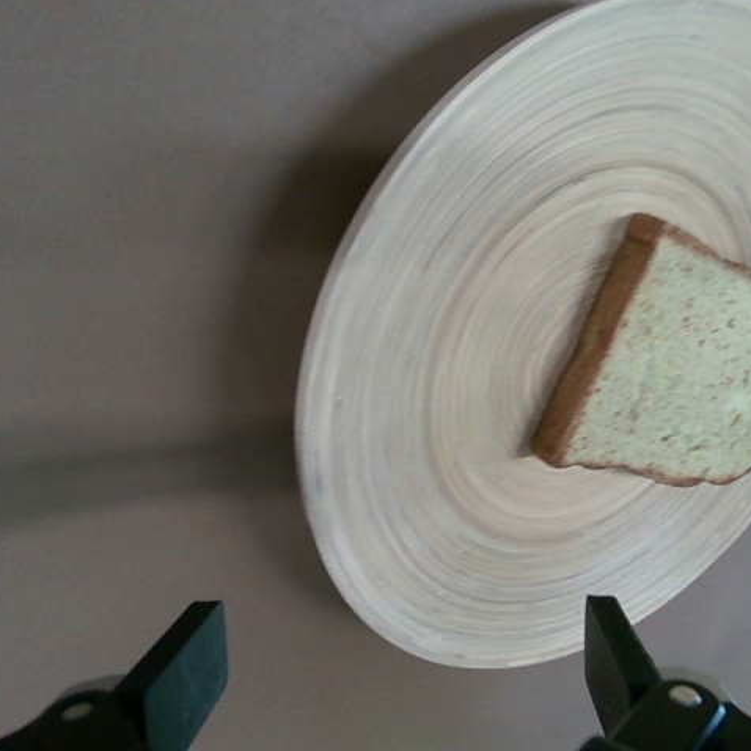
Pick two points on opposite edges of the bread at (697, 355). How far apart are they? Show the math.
Actual size ≈ 10.8 cm
Opposite edges: (644, 474), (738, 264)
Size in pixels = √((738 − 644)² + (474 − 264)²) = 230 px
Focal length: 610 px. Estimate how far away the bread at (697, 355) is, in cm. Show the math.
Distance from the camera = focal length × actual size / size in pixels = 610 × 10.8 / 230 = 28.6 cm
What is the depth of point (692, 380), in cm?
29.0
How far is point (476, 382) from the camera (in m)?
0.257
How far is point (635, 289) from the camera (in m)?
0.257
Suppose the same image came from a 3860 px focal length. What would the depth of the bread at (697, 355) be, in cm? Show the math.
Distance from the camera = focal length × actual size / size in pixels = 3860 × 10.8 / 230 = 181.3 cm
